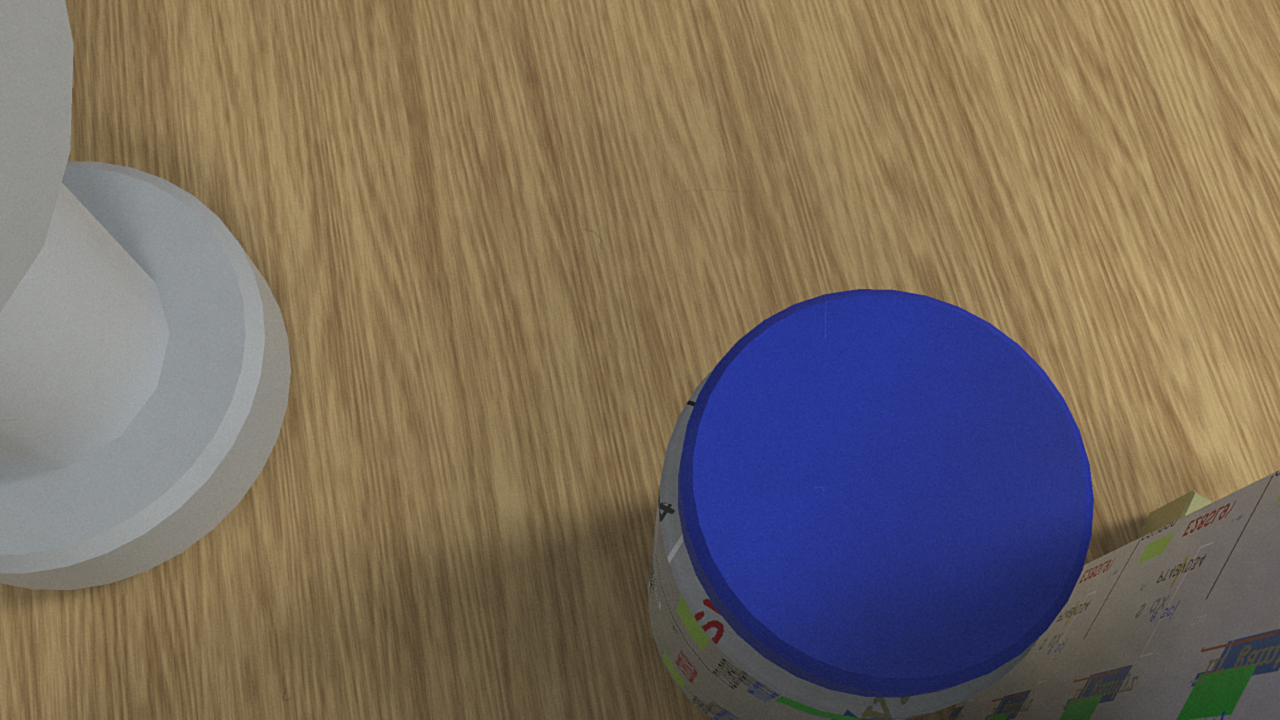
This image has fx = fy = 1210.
Operator: Could you estimate how much farther the point at (x=856, y=161) is from the camera than the point at (x=668, y=495)?
A) 269 mm
B) 165 mm
Robot: B) 165 mm
Operator: Could you estimate how much farther the point at (x=1125, y=156) is from the camera than the point at (x=169, y=339)?
A) 107 mm
B) 35 mm
C) 61 mm
D) 185 mm
Robot: C) 61 mm
Operator: Could you estimate how much farther the point at (x=369, y=241) is from the camera than the jar @ (x=865, y=514)?
A) 107 mm
B) 173 mm
Robot: B) 173 mm
Operator: Which lies at a shorter distance from the camera: the point at (x=177, y=434) or the point at (x=1197, y=307)?
A) the point at (x=177, y=434)
B) the point at (x=1197, y=307)
Robot: A) the point at (x=177, y=434)
Operator: Now find how far the jar @ (x=865, y=514) is from the point at (x=1197, y=307).
A) 387 mm
B) 218 mm
C) 123 mm
D) 70 mm
Robot: B) 218 mm
